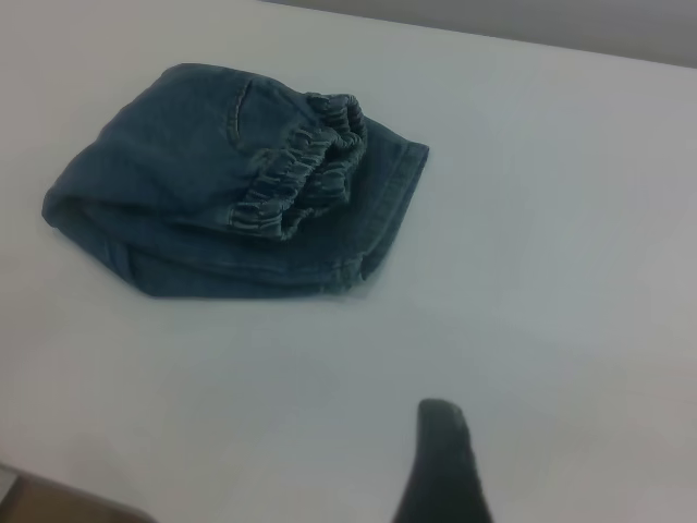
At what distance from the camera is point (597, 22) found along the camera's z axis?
2.470 feet

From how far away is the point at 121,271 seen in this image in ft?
1.80

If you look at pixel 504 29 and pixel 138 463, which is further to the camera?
pixel 504 29

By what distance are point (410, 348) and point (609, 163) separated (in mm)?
274

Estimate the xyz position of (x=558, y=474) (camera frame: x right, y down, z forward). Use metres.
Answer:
(0.146, 0.140, 0.453)

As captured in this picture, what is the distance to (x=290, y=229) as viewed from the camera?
20.63 inches

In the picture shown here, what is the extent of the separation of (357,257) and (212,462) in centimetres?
19.2

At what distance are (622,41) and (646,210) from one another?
0.27m

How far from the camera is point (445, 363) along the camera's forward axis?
0.51m

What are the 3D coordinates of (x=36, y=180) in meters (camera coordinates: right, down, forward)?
(-0.288, -0.082, 0.629)

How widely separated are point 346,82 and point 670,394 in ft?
1.42

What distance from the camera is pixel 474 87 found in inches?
27.32

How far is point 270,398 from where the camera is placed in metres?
0.49

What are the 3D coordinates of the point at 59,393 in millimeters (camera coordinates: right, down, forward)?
(-211, 94, 499)

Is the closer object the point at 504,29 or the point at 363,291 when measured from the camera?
the point at 363,291

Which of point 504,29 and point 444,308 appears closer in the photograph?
point 444,308

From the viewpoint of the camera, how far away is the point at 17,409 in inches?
19.44

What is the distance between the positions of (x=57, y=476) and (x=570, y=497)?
350 mm

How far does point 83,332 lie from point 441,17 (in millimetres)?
560

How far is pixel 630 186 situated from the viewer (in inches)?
23.74

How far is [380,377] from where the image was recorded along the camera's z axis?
500mm
